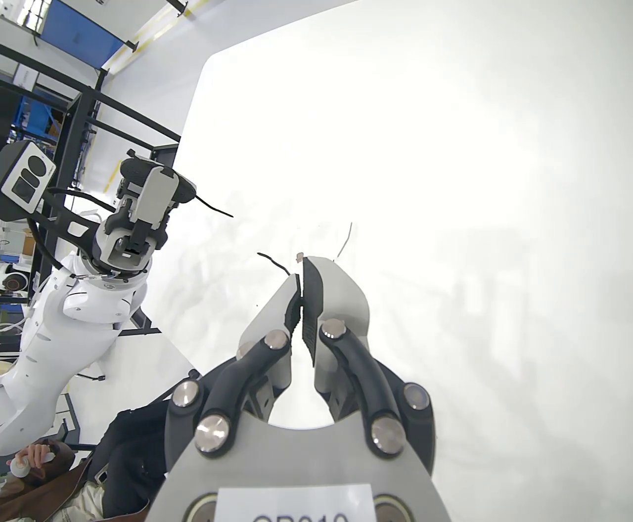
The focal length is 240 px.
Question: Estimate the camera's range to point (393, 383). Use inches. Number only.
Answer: 2.9

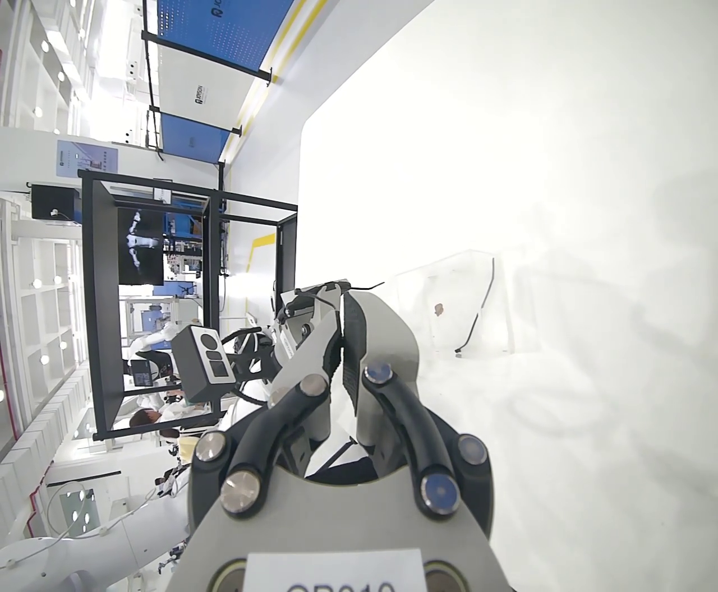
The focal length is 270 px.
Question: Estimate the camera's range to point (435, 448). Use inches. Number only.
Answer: 2.5

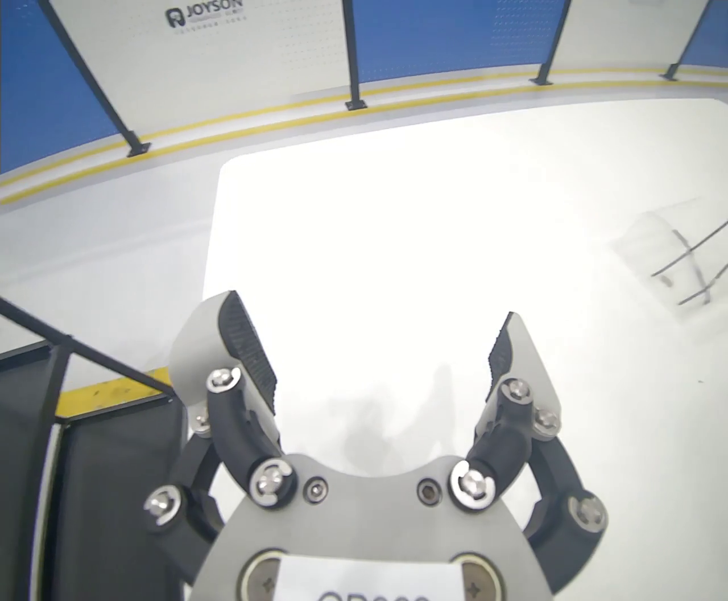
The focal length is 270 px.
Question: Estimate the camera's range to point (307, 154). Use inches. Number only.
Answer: 14.6

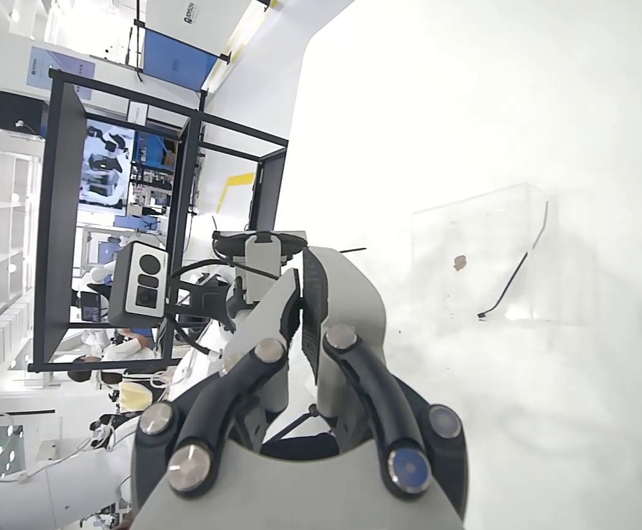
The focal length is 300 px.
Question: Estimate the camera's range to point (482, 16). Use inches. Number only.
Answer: 10.2

